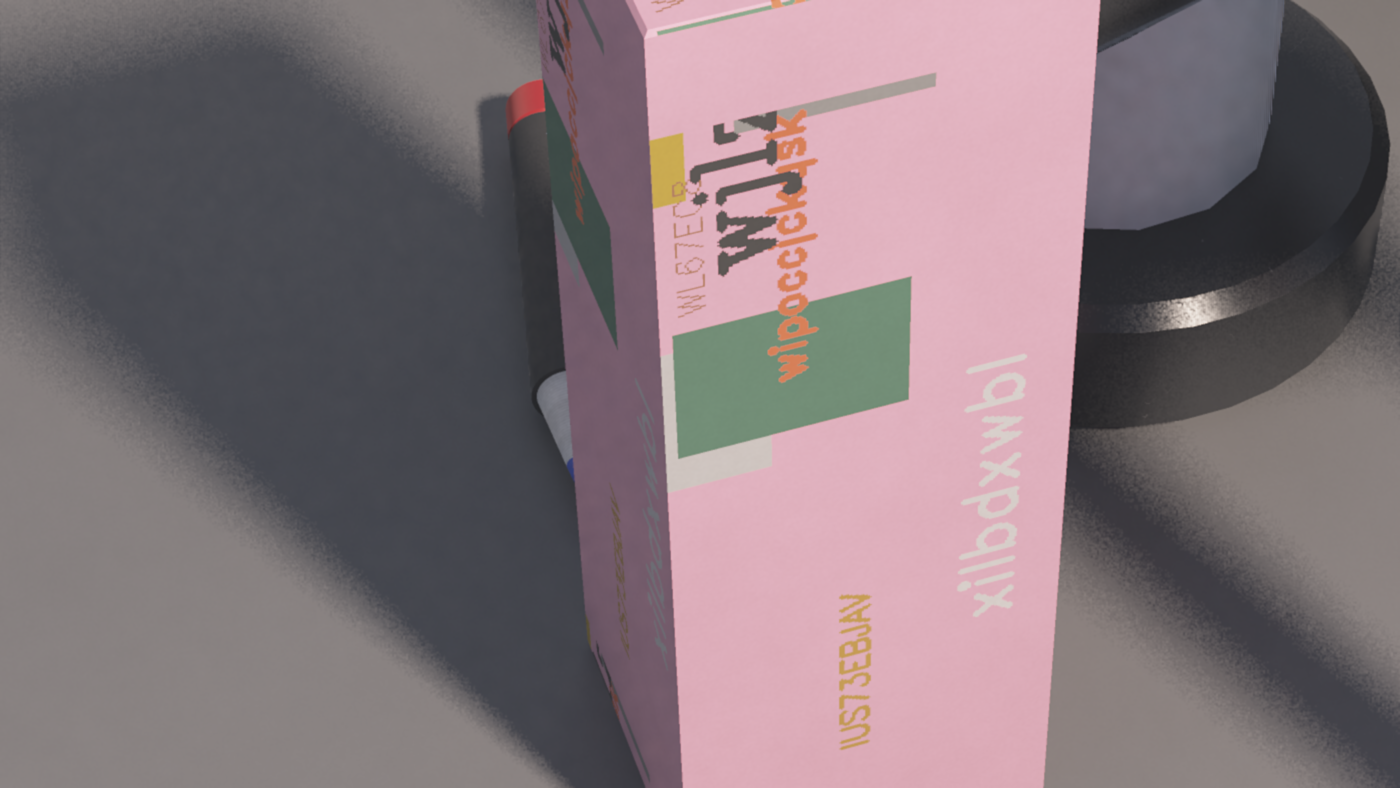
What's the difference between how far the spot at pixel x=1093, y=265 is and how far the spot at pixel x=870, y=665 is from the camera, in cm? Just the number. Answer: 9.2
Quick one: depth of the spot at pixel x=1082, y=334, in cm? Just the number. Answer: 68.0
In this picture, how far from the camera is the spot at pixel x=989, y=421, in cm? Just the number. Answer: 55.9
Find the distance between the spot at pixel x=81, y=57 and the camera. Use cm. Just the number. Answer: 79.4
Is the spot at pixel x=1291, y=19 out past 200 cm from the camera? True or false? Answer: False
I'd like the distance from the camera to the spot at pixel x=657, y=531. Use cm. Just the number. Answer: 56.4
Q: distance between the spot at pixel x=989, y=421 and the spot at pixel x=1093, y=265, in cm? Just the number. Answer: 13.5
